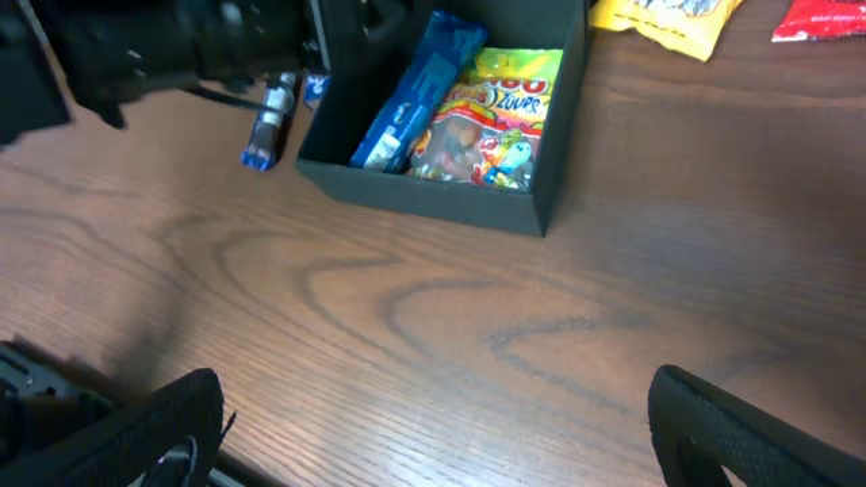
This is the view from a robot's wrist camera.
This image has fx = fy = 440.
The blue packet at x=452, y=41 is the destination. Which way should the yellow packet at x=681, y=22 be pushed: left or right?
Answer: left
Based on this camera view, which vertical direction (down or up) decreases the gripper's distance from the blue packet at x=452, y=41?
Answer: up
Does forward motion of 20 cm put the gripper's fingertips on the far side of the point level with the blue packet at x=452, y=41? Answer yes or no.
Answer: no
